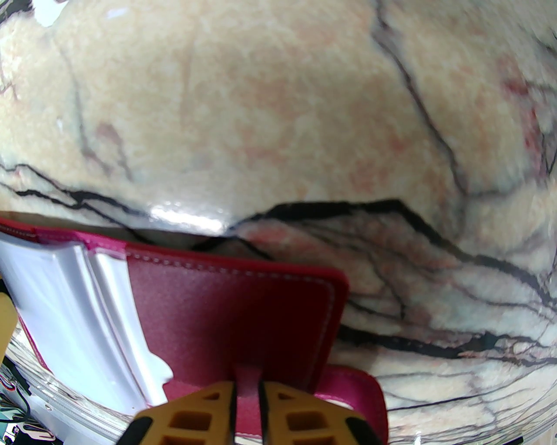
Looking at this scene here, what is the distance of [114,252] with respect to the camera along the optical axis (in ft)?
0.247

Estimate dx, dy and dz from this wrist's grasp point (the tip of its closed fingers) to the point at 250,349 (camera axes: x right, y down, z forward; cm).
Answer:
(-0.2, -1.3, -1.0)

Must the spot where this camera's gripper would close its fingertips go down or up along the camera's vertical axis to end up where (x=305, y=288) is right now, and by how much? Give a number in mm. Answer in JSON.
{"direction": "up", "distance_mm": 34}

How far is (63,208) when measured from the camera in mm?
79

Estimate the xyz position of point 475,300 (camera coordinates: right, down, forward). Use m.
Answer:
(0.068, 0.023, 0.065)

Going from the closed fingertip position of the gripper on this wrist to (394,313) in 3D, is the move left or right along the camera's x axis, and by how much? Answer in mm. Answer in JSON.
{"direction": "right", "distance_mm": 38}

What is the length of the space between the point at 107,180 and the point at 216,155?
0.032m

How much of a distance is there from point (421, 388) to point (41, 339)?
0.555ft

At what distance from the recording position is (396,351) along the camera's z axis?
79 mm

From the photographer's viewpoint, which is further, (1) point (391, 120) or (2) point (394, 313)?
(2) point (394, 313)

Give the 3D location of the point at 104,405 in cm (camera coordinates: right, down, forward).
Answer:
(-7.6, 9.4, 11.4)

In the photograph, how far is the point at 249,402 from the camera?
0.092 m

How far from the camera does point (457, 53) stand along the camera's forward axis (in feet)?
0.134

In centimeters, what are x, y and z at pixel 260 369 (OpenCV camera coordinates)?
(0.3, 4.5, 8.3)

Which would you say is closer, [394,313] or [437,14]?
[437,14]

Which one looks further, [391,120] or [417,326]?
[417,326]

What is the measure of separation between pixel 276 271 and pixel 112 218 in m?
0.047

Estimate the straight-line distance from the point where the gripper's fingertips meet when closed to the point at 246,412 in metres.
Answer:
0.025

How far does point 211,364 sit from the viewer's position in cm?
8.6

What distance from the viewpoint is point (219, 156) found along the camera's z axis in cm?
6.3

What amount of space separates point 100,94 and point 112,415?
0.208 m

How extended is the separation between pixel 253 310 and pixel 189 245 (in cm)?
2.3

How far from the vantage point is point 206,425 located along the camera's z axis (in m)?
0.067

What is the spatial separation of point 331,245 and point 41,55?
99mm

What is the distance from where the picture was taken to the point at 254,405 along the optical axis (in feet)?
0.305
